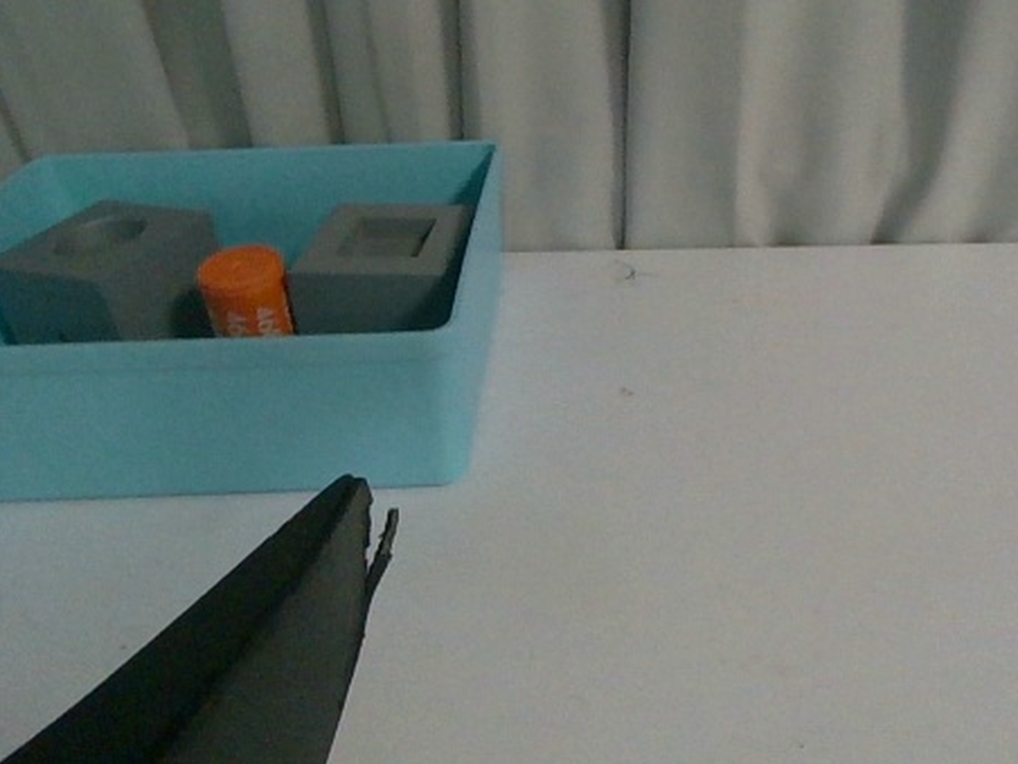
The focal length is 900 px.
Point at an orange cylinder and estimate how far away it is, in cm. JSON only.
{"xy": [242, 280], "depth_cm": 49.1}
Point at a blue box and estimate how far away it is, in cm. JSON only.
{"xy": [406, 388], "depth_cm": 43.0}
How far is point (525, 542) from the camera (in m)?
0.445
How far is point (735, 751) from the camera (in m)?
0.351
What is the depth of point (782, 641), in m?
0.394
